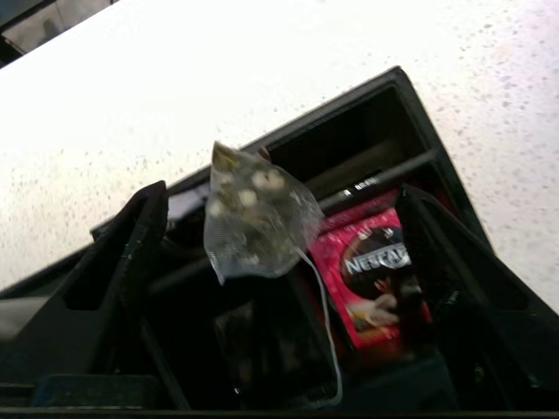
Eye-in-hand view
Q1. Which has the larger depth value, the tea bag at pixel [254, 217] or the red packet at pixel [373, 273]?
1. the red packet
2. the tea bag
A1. 1. the red packet

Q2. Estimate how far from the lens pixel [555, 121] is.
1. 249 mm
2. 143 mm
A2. 1. 249 mm

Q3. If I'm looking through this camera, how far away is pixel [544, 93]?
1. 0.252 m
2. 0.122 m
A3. 1. 0.252 m

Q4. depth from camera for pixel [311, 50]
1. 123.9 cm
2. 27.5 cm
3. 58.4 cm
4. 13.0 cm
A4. 2. 27.5 cm

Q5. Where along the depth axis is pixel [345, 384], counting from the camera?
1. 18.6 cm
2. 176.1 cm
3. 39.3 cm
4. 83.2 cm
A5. 1. 18.6 cm

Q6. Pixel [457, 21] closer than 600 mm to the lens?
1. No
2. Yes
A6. 2. Yes

